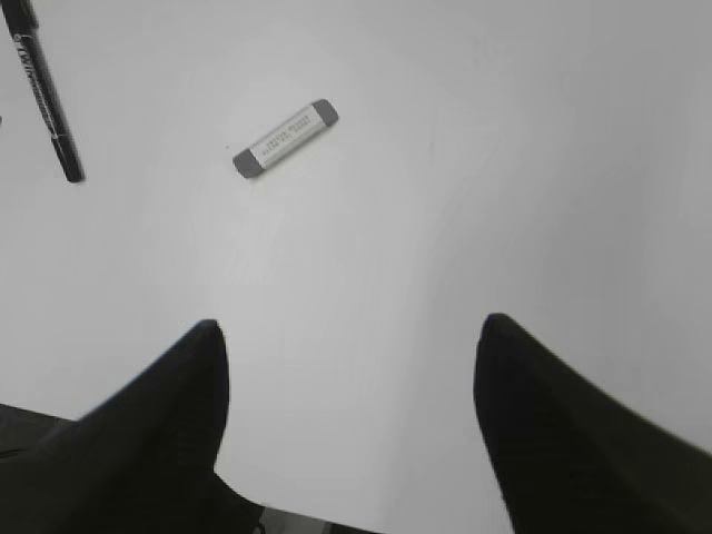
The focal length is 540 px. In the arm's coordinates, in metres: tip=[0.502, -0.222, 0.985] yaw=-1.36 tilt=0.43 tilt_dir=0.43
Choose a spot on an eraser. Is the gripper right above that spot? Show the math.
Eraser: at (305, 125)
Spot straight below the gripper: (380, 287)
Gap right in the image ≈ -0.041 m
Gap up in the image ≈ 0.094 m
Image right, in the arm's axes = (cos(yaw), sin(yaw)) = (cos(-1.36), sin(-1.36)) = (0.209, -0.978)
Image up, in the arm's axes = (-sin(yaw), cos(yaw)) = (0.978, 0.209)
Move = gap right × image right + gap up × image up = -0.041 × (0.209, -0.978) + 0.094 × (0.978, 0.209) = (0.083, 0.060) m
Target = tip + move = (0.502, -0.222) + (0.083, 0.060) = (0.585, -0.162) m
Distance to move = √(0.083² + 0.060²) = 0.102 m
Lined up (within 0.02 m)? 0.102 ≥ 0.02, so no
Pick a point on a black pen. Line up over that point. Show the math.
Black pen: at (20, 19)
Spot straight below the gripper: (380, 287)
Gap right in the image ≈ -0.209 m
Gap up in the image ≈ 0.159 m
Image right, in the arm's axes = (cos(yaw), sin(yaw)) = (cos(-1.36), sin(-1.36)) = (0.209, -0.978)
Image up, in the arm's axes = (-sin(yaw), cos(yaw)) = (0.978, 0.209)
Move = gap right × image right + gap up × image up = -0.209 × (0.209, -0.978) + 0.159 × (0.978, 0.209) = (0.112, 0.238) m
Target = tip + move = (0.502, -0.222) + (0.112, 0.238) = (0.614, 0.016) m
Distance to move = √(0.112² + 0.238²) = 0.263 m
Lined up before moving (within 0.02 m)? 0.263 ≥ 0.02, so no
